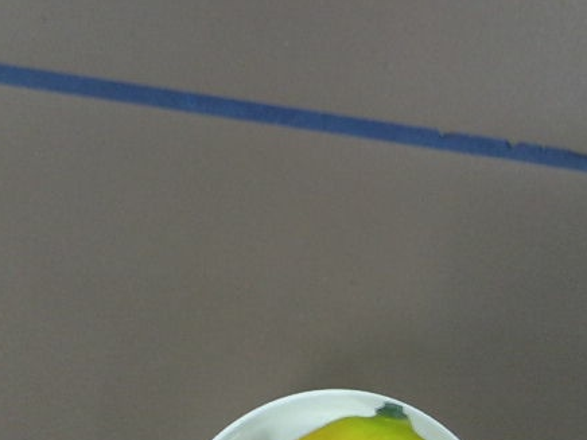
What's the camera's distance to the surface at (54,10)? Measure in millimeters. Roughly 265 millimeters from the viewpoint.
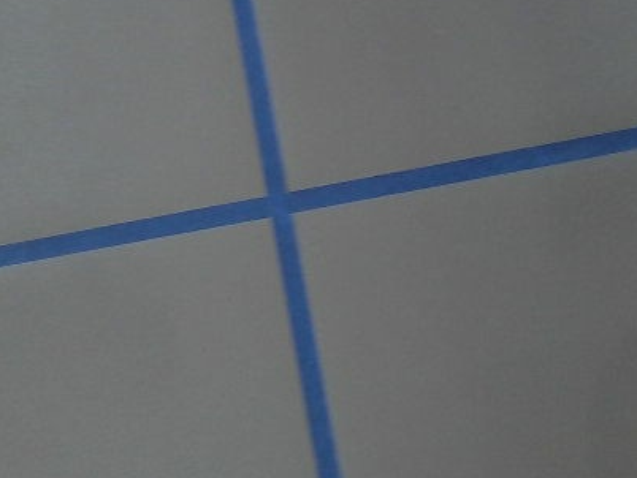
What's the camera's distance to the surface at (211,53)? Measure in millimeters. Roughly 347 millimeters from the viewpoint.
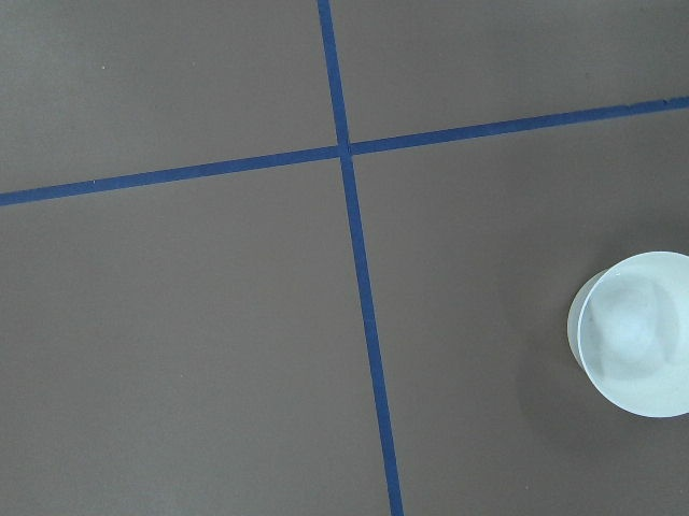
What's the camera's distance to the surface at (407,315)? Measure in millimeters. Roughly 401 millimeters from the viewpoint.
